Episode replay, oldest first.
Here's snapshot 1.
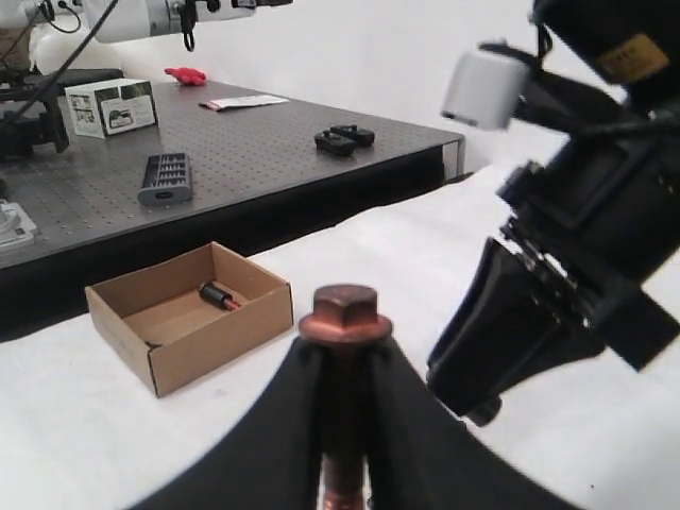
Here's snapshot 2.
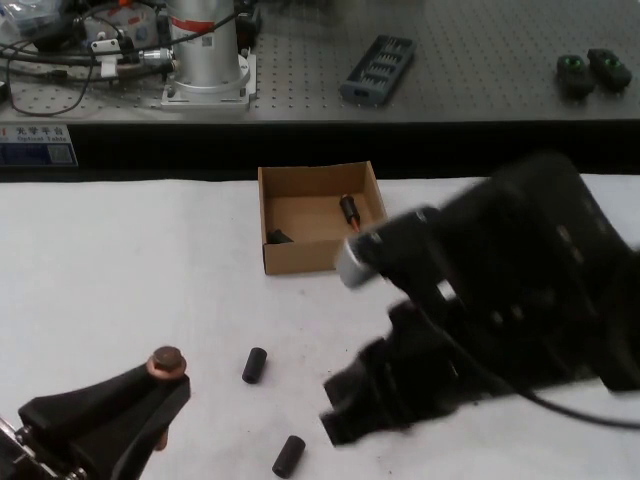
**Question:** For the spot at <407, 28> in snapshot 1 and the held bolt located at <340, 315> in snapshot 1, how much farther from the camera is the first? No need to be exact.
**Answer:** 91cm

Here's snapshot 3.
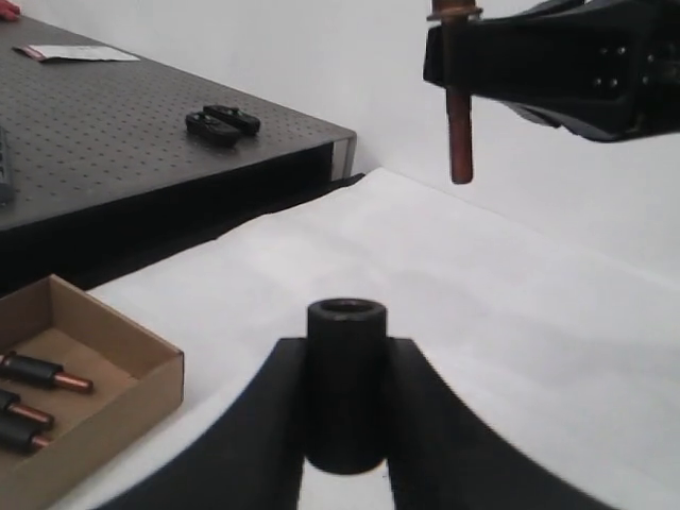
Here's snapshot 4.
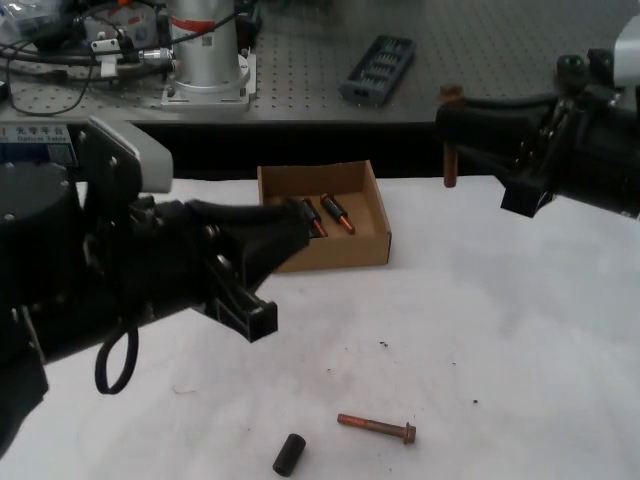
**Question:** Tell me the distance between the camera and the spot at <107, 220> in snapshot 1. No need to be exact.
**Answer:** 65cm

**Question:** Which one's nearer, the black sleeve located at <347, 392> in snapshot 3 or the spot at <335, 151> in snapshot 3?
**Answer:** the black sleeve located at <347, 392> in snapshot 3

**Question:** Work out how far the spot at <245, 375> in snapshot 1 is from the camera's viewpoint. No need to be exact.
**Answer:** 46cm

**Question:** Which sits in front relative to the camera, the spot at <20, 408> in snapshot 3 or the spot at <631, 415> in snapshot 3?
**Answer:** the spot at <20, 408> in snapshot 3

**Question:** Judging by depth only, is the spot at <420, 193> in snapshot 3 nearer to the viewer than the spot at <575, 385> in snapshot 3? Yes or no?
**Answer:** no

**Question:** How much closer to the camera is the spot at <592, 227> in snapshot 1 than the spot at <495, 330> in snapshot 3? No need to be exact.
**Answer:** 35cm

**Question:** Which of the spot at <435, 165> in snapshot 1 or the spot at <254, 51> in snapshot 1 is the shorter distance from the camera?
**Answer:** the spot at <435, 165> in snapshot 1

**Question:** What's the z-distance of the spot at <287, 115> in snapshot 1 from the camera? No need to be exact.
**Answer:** 119cm

